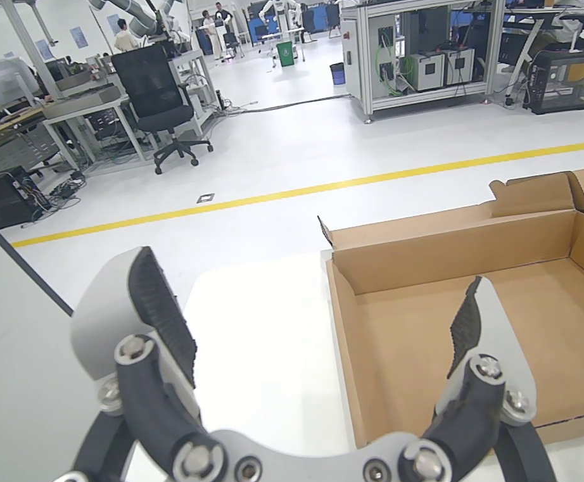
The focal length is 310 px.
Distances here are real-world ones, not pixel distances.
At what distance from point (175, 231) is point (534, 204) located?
201.9cm

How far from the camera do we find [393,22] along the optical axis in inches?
103.44

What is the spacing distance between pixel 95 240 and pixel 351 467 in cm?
258.7

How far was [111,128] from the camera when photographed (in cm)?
369.3

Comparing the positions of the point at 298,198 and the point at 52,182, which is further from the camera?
the point at 52,182

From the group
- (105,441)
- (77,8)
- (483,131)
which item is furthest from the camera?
(77,8)

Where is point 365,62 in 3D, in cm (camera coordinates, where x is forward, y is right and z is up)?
(270.5, 65.2, 158.1)

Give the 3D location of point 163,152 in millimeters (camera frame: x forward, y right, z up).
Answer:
(3167, -1297, 891)

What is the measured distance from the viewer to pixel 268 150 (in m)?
2.89

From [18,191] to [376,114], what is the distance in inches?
131.78

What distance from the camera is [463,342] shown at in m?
0.10

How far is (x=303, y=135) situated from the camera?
2979mm

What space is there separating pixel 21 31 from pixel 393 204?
411.6 centimetres

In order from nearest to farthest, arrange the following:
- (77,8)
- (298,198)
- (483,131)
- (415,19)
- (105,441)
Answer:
(105,441) < (298,198) < (483,131) < (415,19) < (77,8)

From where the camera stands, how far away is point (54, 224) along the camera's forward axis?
2611 mm

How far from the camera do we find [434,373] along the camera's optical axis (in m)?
0.28

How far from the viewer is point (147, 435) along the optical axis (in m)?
0.07

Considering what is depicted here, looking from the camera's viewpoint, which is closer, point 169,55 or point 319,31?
point 169,55

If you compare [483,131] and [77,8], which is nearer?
[483,131]

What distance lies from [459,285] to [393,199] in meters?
1.56

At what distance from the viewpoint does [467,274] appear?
37.8cm

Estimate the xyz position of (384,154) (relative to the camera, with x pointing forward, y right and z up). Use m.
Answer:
(2.342, 0.718, 0.671)

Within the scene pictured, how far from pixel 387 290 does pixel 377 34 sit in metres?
2.99
